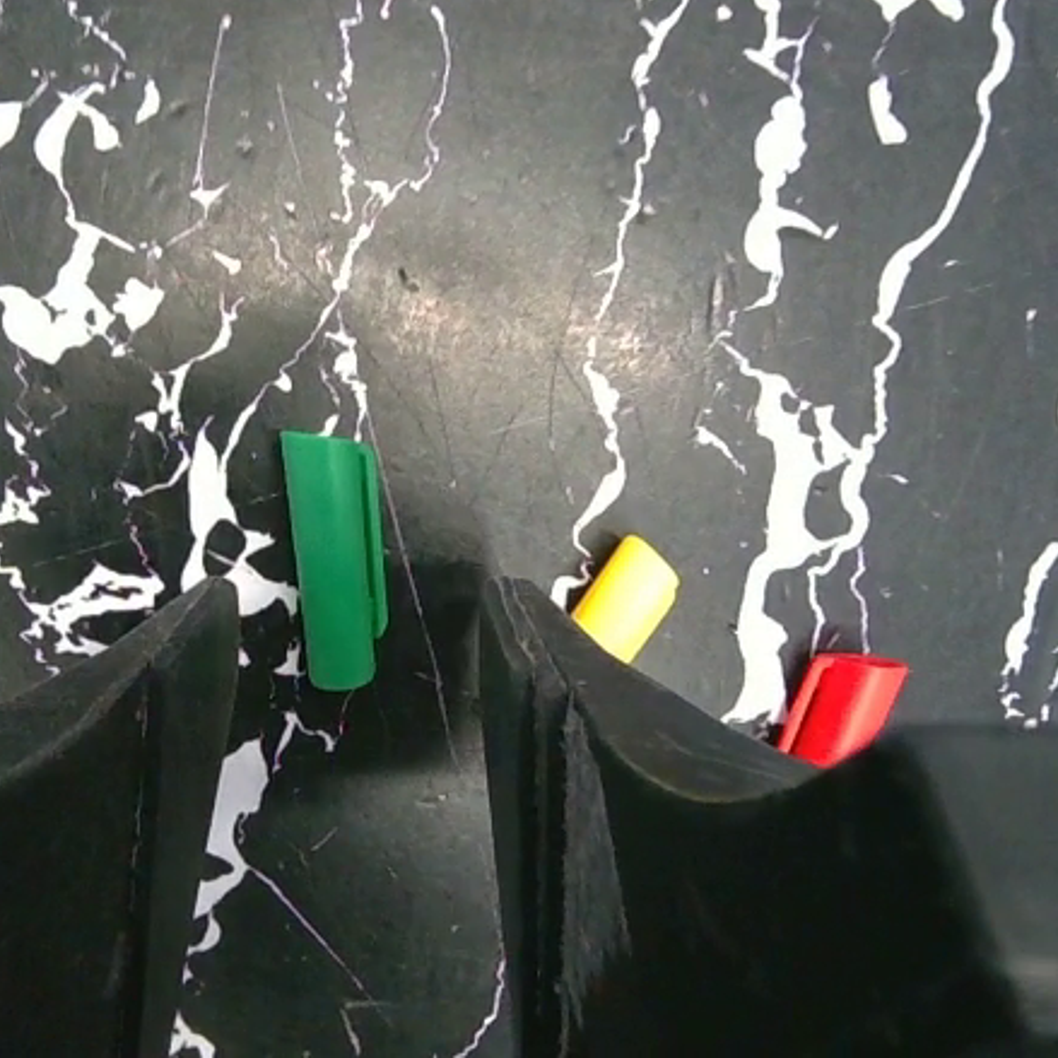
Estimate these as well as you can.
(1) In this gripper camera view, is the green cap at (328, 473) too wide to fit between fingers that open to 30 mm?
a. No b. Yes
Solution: a
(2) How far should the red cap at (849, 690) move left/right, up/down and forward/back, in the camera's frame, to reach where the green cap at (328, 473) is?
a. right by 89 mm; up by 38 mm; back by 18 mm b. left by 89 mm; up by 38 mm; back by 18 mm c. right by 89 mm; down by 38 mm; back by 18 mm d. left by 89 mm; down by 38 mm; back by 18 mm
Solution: b
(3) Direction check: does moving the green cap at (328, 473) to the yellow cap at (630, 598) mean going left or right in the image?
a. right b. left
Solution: a
